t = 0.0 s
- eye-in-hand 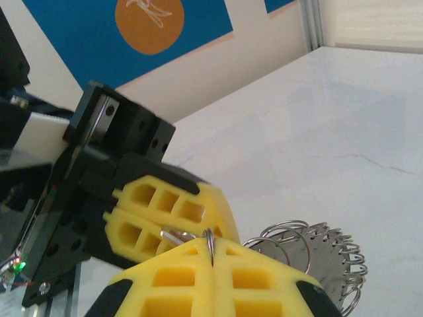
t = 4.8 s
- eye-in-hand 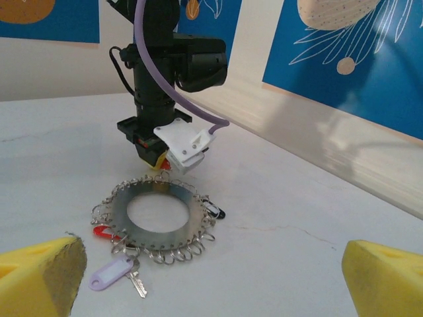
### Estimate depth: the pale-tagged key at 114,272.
~276 mm

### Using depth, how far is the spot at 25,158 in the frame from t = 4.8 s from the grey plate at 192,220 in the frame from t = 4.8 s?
~296 mm

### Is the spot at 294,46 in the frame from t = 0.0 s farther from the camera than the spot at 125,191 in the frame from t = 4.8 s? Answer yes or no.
Yes

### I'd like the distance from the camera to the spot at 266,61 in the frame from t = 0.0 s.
~752 mm

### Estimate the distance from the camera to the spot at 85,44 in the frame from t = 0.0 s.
~579 mm

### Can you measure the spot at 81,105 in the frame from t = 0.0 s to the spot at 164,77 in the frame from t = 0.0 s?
~574 mm

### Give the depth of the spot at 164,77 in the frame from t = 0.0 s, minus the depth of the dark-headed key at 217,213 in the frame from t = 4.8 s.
282 mm

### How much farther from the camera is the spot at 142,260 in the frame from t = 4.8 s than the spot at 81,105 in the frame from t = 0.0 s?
167 mm

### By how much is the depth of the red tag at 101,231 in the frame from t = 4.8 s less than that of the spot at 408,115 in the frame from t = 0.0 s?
55 mm

